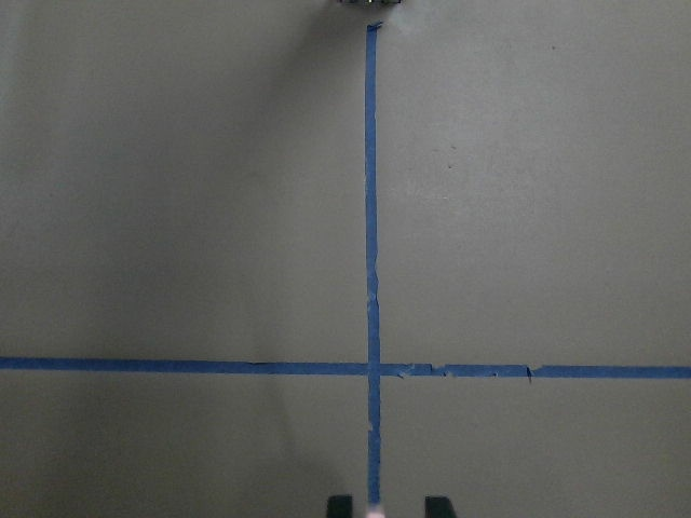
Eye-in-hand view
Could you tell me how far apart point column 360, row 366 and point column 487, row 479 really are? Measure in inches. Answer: 5.1
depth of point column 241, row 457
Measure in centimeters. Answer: 39.0
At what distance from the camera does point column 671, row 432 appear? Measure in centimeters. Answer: 39.6
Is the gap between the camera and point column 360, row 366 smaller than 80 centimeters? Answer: Yes
